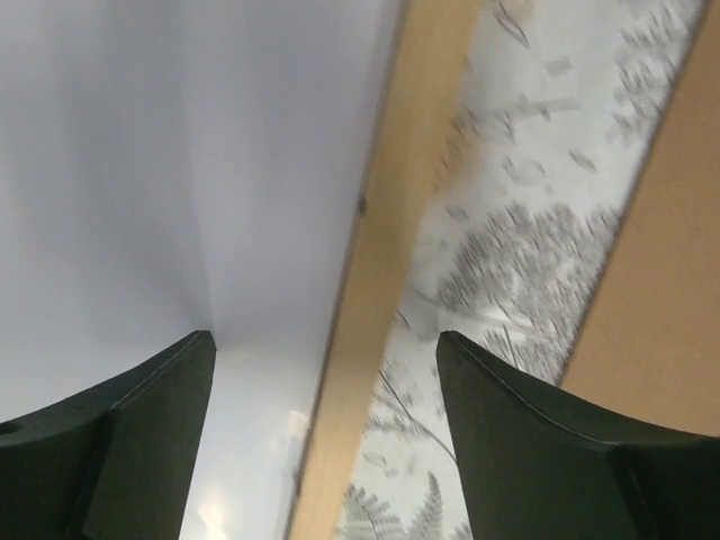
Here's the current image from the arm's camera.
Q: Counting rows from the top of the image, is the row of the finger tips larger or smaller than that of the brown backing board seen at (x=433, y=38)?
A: The row number is larger for the finger tips.
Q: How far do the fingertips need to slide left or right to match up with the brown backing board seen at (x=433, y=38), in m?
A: The off-center distance of the brown backing board seen at (x=433, y=38) from the gripper centerline is 0.027 m right.
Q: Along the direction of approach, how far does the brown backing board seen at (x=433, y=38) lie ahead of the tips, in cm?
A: The approach-axis offset between the TCP and the brown backing board seen at (x=433, y=38) is 4.1 cm.
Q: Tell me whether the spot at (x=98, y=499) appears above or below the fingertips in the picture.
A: The spot at (x=98, y=499) appears below the fingertips in the picture.
